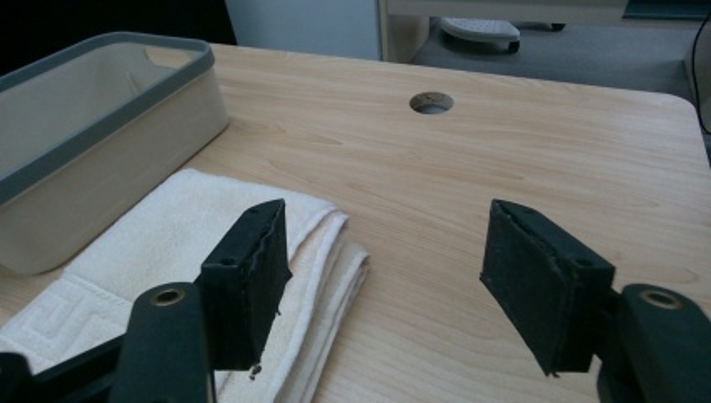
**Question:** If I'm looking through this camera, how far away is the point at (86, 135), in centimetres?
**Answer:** around 27.7 centimetres

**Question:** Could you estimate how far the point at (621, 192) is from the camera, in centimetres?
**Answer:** around 28.8 centimetres

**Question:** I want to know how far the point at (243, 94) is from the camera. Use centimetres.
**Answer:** around 47.7 centimetres

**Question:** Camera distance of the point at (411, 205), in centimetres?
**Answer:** around 30.3 centimetres

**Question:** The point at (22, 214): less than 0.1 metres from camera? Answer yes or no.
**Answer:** no

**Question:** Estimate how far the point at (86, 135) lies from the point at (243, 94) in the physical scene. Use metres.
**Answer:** around 0.227 metres

